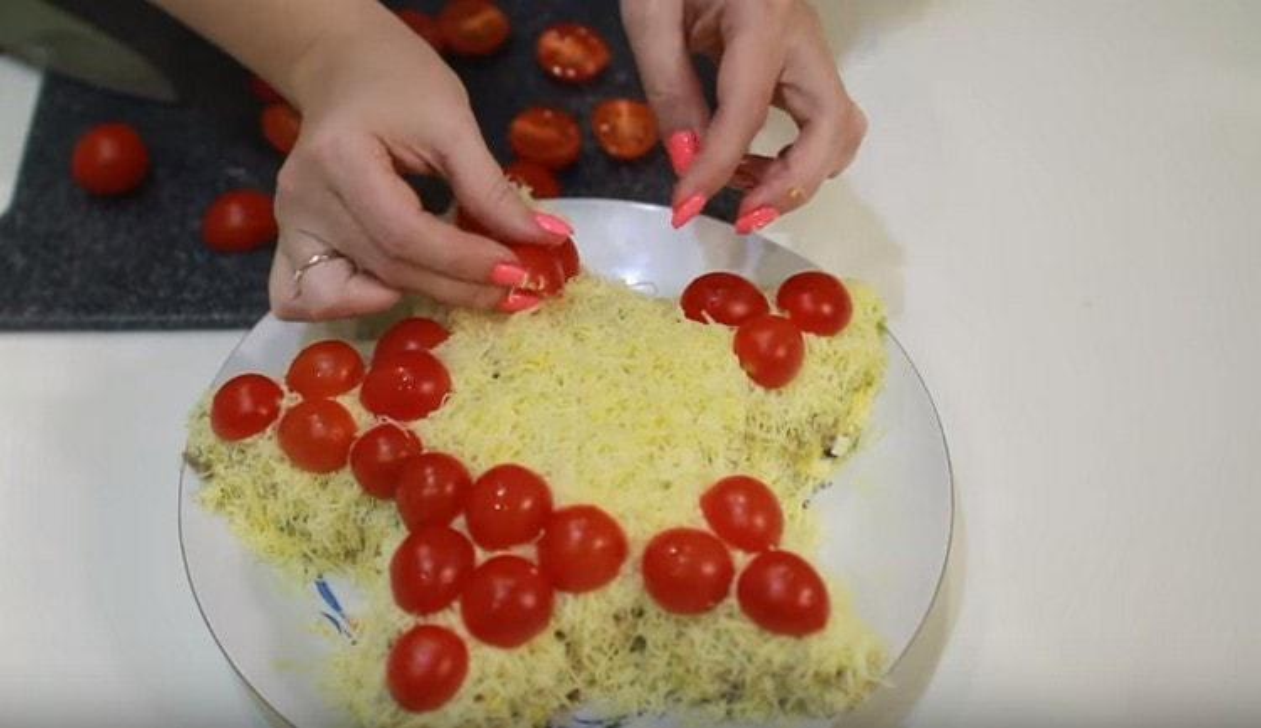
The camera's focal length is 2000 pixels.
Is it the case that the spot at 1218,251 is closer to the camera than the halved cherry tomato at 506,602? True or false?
false
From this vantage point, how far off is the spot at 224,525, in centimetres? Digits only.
62.5
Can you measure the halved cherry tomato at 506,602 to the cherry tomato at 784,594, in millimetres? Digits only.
81
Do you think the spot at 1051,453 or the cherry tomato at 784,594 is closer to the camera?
cherry tomato at 784,594
